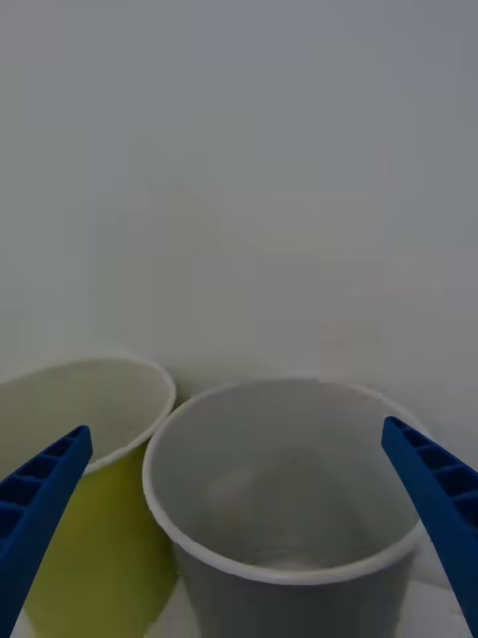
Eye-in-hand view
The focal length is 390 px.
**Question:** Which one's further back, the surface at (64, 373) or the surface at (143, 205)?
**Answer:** the surface at (64, 373)

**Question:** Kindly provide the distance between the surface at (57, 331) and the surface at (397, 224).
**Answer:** approximately 15.2 inches

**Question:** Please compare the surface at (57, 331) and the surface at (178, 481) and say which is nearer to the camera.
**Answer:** the surface at (178, 481)

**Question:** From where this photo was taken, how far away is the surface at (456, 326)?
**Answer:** approximately 12.6 inches

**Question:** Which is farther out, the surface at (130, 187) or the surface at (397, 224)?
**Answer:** the surface at (130, 187)

